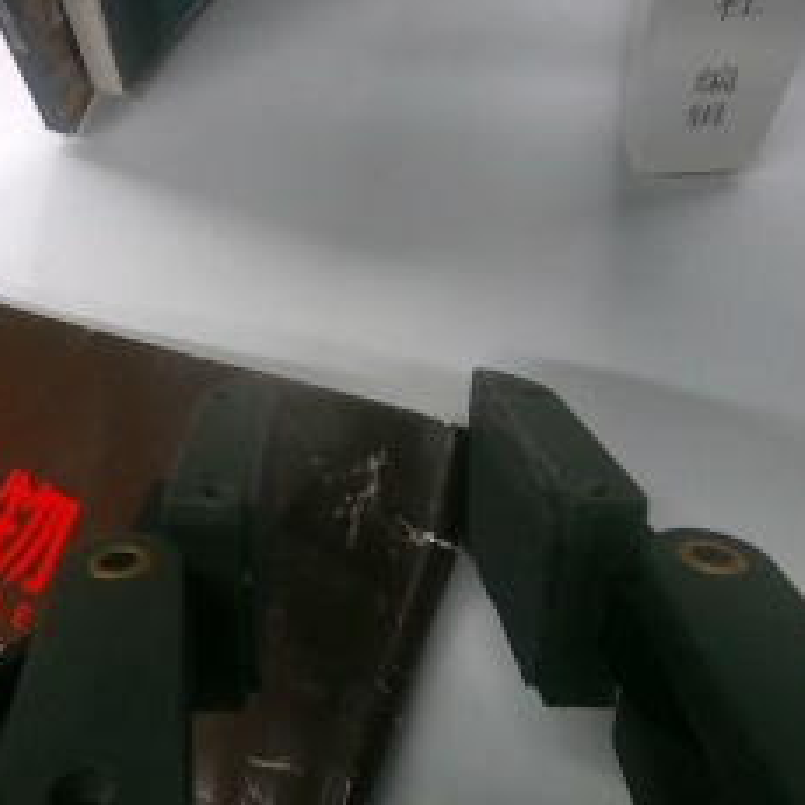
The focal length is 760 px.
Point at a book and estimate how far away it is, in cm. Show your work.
Pixel: (54, 61)
Edge pixels: (12, 55), (72, 26)
Size in the image = sqrt((72 - 12)^2 + (55 - 26)^2) = 67 px
Actual size ≈ 1.3 cm
Distance from the camera = focal length * actual size / size in the image = 760 * 1.3 / 67 = 14.7 cm
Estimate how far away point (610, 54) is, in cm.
12.8
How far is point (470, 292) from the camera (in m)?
0.121
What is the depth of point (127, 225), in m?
0.155
